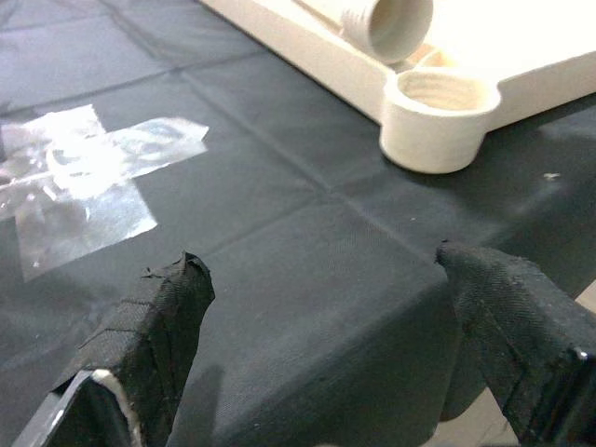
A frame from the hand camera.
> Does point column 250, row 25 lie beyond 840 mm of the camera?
no
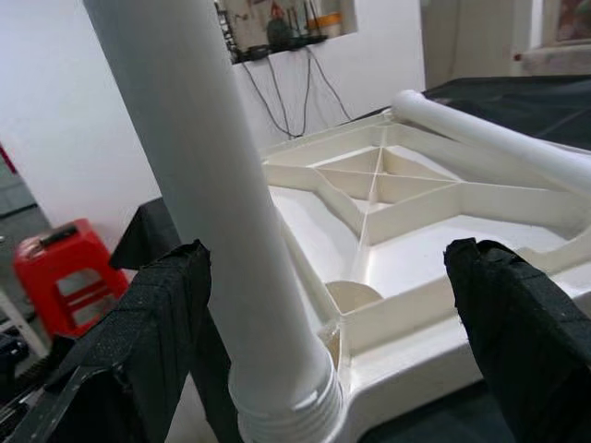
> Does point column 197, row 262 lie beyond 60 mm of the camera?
yes
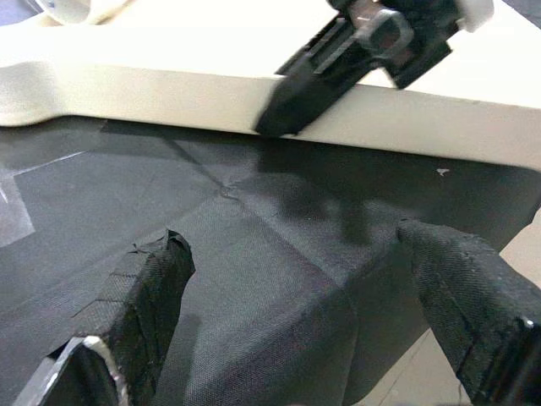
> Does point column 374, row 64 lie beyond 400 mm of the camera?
no
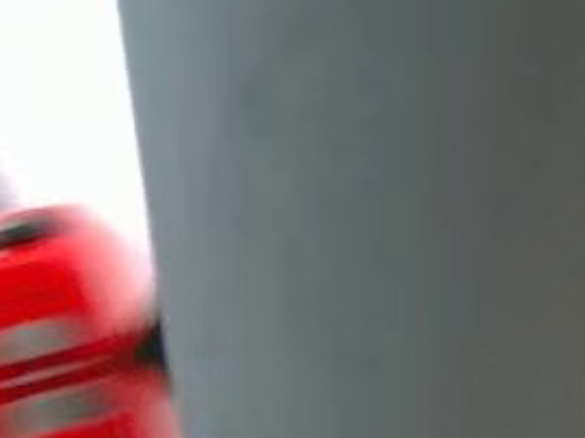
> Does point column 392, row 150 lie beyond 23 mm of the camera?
yes
